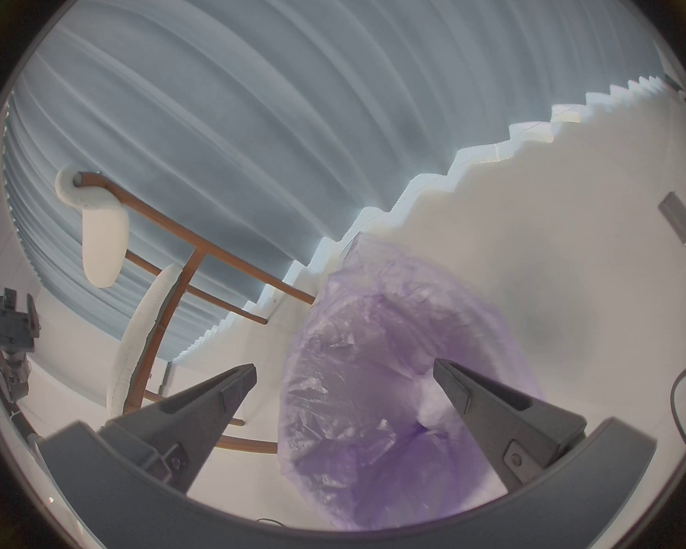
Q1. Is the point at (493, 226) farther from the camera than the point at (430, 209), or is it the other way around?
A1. I'd go with the point at (430, 209).

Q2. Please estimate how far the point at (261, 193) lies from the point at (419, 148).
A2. Close to 50.3 cm.

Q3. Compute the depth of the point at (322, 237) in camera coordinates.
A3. Roughly 74.8 cm from the viewpoint.

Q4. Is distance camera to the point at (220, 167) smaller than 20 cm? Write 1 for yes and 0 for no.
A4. 0

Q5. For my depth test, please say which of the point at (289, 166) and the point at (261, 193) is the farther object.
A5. the point at (261, 193)

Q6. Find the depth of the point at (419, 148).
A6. Looks like 48.2 cm.

